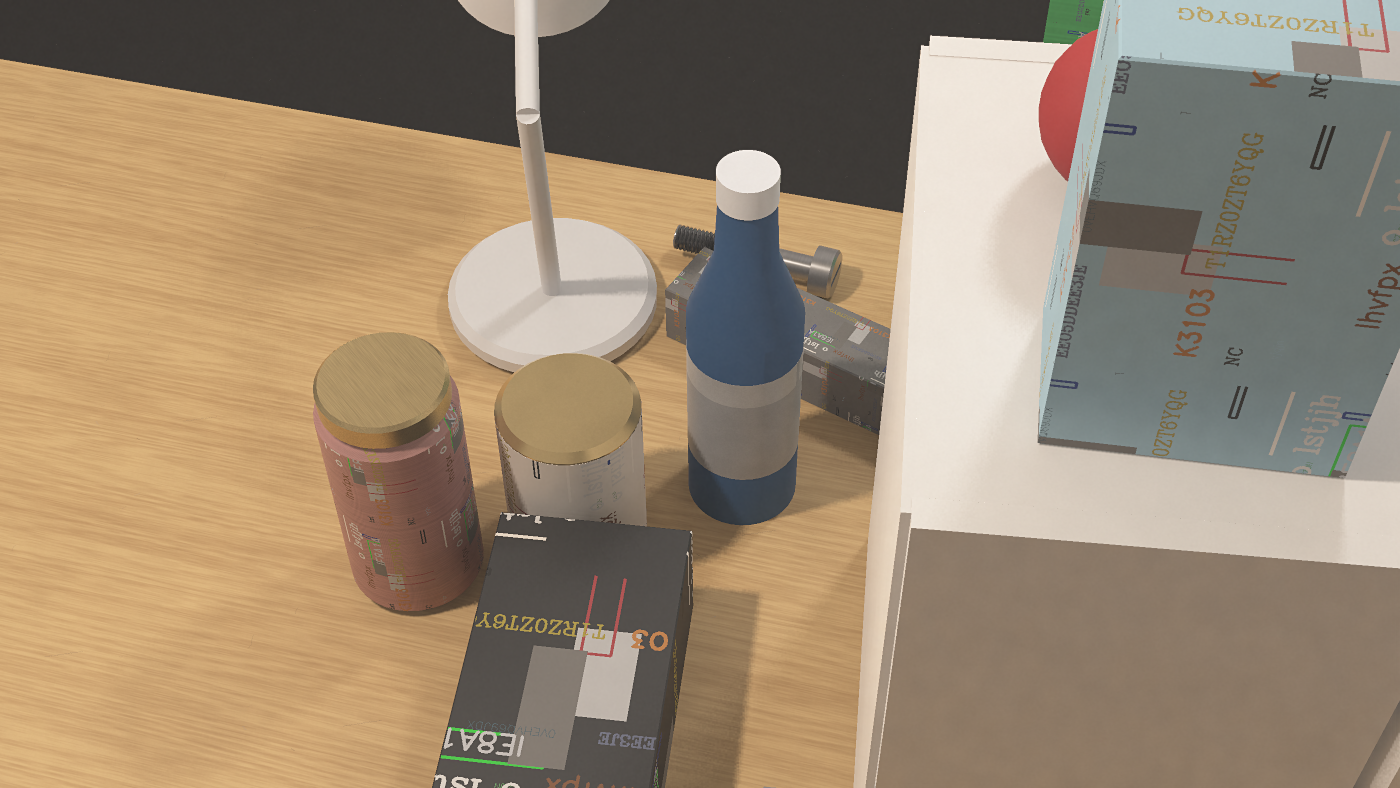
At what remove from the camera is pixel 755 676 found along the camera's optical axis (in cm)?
92.5

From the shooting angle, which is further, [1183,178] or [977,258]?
[977,258]

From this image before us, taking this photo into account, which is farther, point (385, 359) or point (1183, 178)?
point (385, 359)

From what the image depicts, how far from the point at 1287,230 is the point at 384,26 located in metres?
2.15

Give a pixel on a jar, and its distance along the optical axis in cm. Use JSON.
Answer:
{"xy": [399, 470], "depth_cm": 85.9}

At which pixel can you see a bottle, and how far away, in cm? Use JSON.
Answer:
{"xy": [744, 354], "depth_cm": 88.5}

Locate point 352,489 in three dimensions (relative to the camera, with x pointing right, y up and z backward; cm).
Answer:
(-16.8, -4.6, -87.5)

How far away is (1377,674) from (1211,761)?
0.252 feet

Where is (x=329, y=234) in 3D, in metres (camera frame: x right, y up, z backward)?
(-0.235, 0.101, -1.143)

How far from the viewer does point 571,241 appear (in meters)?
1.11

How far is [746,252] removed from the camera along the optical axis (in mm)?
853

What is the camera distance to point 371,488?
869 mm

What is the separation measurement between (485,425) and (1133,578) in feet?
1.74

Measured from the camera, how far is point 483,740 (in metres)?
0.82

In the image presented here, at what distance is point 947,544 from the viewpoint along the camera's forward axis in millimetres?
574

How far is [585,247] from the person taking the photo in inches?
43.63

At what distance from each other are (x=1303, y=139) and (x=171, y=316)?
0.78 metres

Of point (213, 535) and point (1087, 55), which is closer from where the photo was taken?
point (1087, 55)

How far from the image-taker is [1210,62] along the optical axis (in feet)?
1.55
